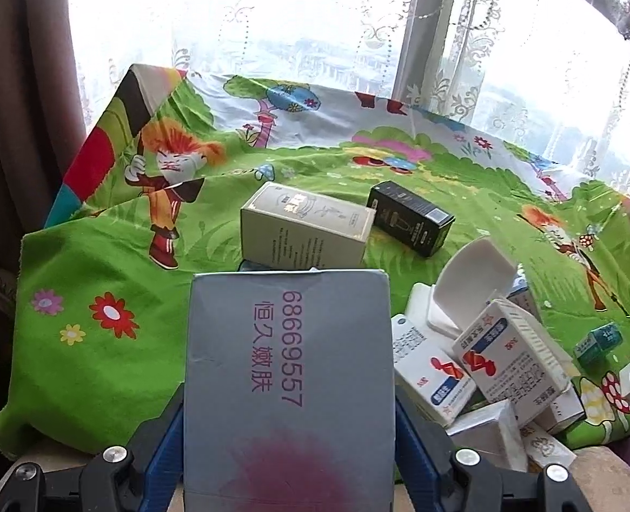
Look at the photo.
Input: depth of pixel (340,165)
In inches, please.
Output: 18.3 in, roughly.
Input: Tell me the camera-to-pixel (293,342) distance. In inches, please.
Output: Pixel (293,342) sits about 3.8 in away.
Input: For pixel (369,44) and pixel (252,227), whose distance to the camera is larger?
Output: Pixel (369,44), by depth.
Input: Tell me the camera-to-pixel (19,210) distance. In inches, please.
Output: 14.9 in, roughly.
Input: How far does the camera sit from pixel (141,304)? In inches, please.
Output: I'd estimate 8.0 in.
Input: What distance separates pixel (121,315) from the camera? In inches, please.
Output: Roughly 7.3 in.
